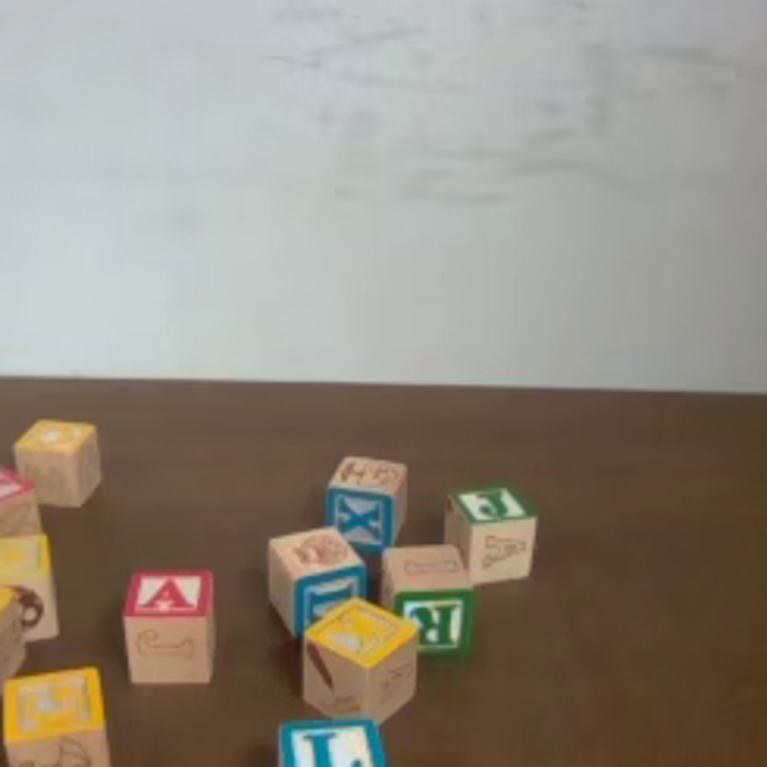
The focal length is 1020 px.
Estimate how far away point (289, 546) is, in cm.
40.8
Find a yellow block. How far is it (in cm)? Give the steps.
Location: (54, 705)
Edge pixels: (3, 712), (103, 698)
Size in the image = √((103 - 3)² + (712 - 698)²) = 101 px
Physical size ≈ 3.1 cm
Distance = focal length × physical size / size in the image = 1020 × 3.1 / 101 = 31.3 cm
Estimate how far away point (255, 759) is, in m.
0.345
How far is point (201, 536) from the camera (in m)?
0.472
